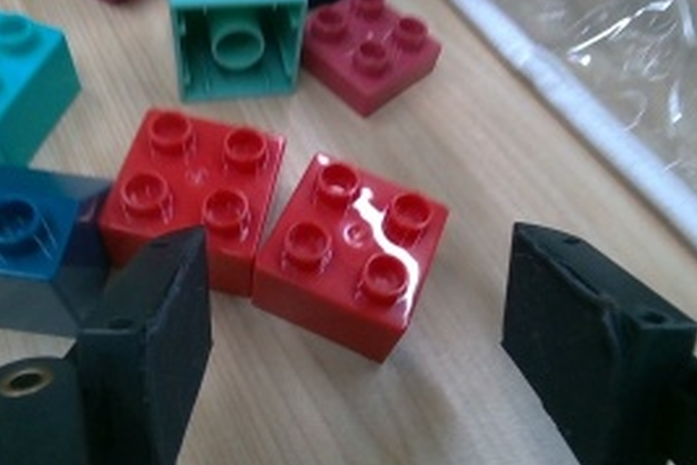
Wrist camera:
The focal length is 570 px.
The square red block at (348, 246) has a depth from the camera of 114 millimetres.
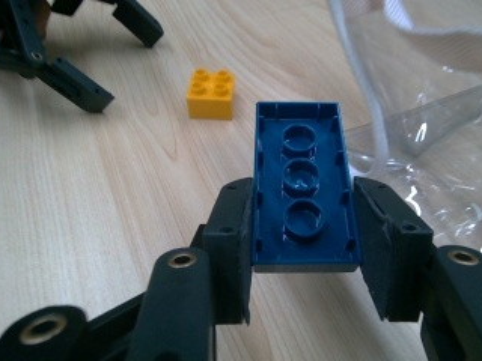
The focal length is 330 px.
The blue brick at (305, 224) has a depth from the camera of 93 millimetres.
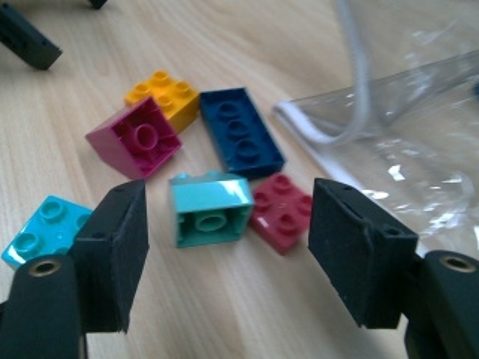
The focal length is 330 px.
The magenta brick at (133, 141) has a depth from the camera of 161 millimetres.
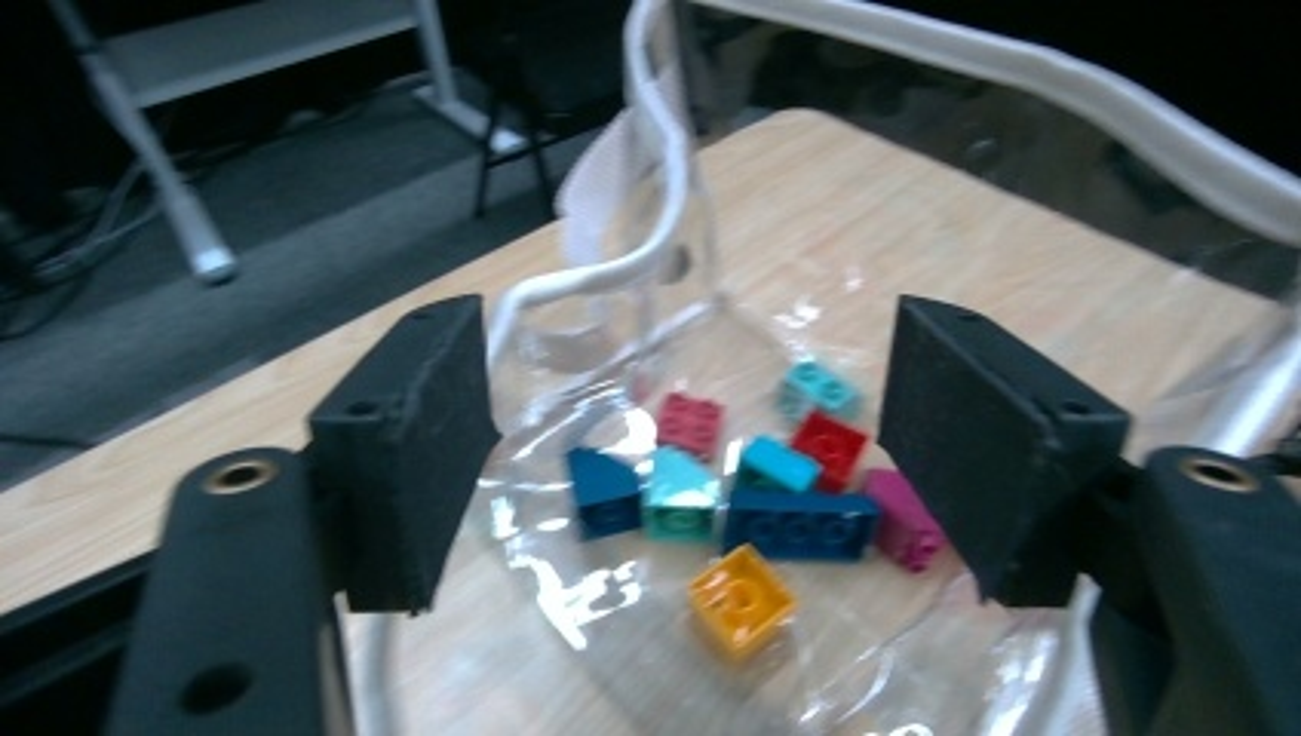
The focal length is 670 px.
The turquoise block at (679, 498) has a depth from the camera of 284 millimetres.
